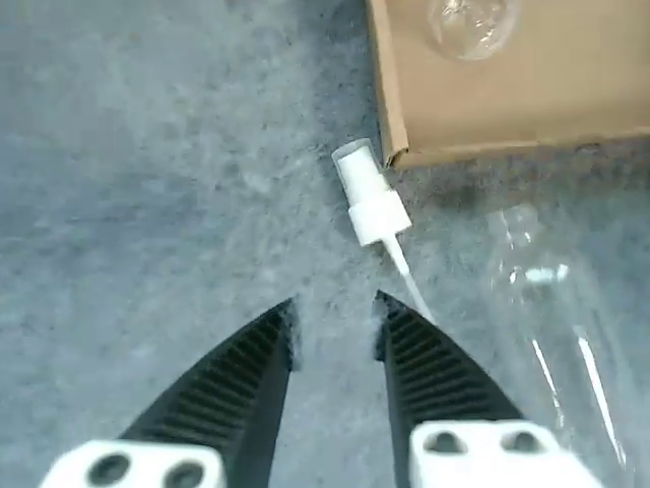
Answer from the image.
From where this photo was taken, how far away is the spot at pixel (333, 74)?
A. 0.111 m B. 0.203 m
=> B.
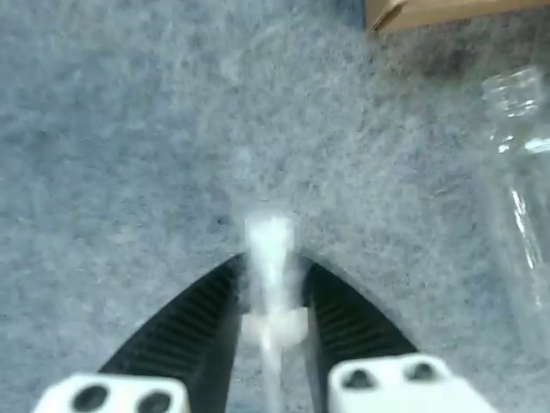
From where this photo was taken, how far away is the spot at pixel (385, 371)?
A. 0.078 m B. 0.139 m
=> A.
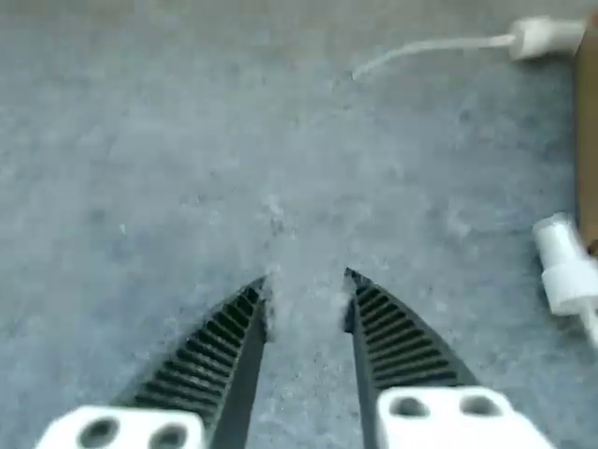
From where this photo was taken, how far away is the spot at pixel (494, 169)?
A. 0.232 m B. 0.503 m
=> A.
